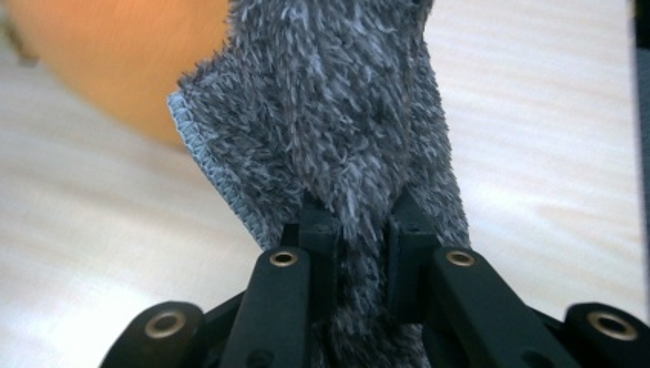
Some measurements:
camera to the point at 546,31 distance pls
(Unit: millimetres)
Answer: Maybe 244 mm.
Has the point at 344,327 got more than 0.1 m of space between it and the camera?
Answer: no
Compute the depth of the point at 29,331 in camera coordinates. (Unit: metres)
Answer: 0.169 m or so.
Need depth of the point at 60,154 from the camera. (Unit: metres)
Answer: Somewhere near 0.212 m.
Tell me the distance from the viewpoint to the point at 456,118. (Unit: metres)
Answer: Roughly 0.216 m.
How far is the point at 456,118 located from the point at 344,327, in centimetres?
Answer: Estimated: 17.6 cm.
